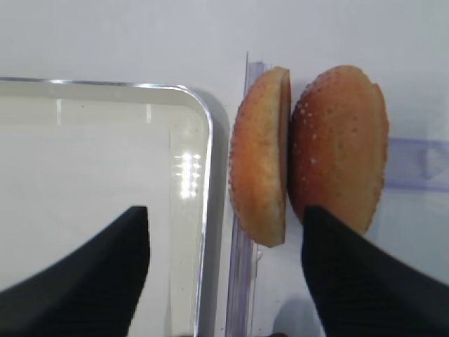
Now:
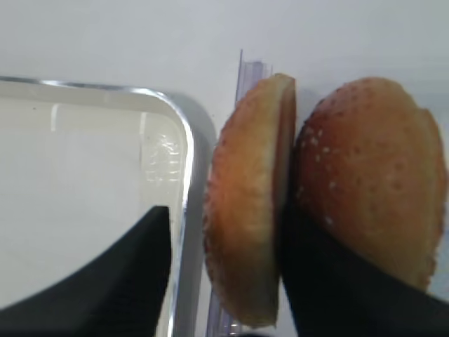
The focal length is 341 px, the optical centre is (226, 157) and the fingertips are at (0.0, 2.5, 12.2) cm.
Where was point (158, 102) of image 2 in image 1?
[183, 96]
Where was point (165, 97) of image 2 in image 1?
[189, 91]
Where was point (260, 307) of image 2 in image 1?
[273, 223]
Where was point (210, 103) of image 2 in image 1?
[223, 96]
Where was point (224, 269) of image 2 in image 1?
[247, 199]
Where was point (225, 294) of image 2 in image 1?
[248, 218]
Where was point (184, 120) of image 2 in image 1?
[205, 108]
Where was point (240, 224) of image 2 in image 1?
[258, 164]
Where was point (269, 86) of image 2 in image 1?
[272, 73]
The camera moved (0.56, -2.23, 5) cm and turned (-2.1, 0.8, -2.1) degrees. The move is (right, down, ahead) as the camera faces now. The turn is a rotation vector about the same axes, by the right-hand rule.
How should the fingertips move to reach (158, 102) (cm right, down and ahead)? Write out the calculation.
Same point in image 1: (183, 96)
Lens distortion: small
With the camera's turn undone = (183, 96) rotated by (2.1, -0.8, 2.1) degrees = (180, 81)
Shift in x = 180 − 158 = 22 px
Pixels from centre = 180 − 226 = -46 px
Depth = (focal length × move right − pixels from centre × move ahead) ÷ shift = (341 × 0.56 − (-46) × 5) ÷ 22 = (190.96 − (-230)) ÷ 22 = 420.96 ÷ 22 = 19.1 cm
Right of the camera = (x − centre x) × depth ÷ focal length = (158 − 226) × 19.1 ÷ 341 = -3.8 cm
Down from the camera = (y − centre y) × depth ÷ focal length = (102 − 157) × 19.1 ÷ 341 = -3.1 cm
Offset = (right, down, depth) − fingertips = (-3.8, -3.1, 19.1) − (0.0, 2.5, 12.2) = (-3.8, -5.6, 6.9) cm
Between the fingers? no
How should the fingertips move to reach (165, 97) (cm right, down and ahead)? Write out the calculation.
Same point in image 1: (189, 91)
Lens distortion: small
With the camera's turn undone = (189, 91) rotated by (2.1, -0.8, 2.1) degrees = (187, 76)
Shift in x = 187 − 165 = 22 px
Pixels from centre = 187 − 226 = -39 px
Depth = (focal length × move right − pixels from centre × move ahead) ÷ shift = (341 × 0.56 − (-39) × 5) ÷ 22 = (190.96 − (-195)) ÷ 22 = 385.96 ÷ 22 = 17.5 cm
Right of the camera = (x − centre x) × depth ÷ focal length = (165 − 226) × 17.5 ÷ 341 = -3.1 cm
Down from the camera = (y − centre y) × depth ÷ focal length = (97 − 157) × 17.5 ÷ 341 = -3.1 cm
Offset = (right, down, depth) − fingertips = (-3.1, -3.1, 17.5) − (0.0, 2.5, 12.2) = (-3.1, -5.6, 5.3) cm
Between the fingers? no
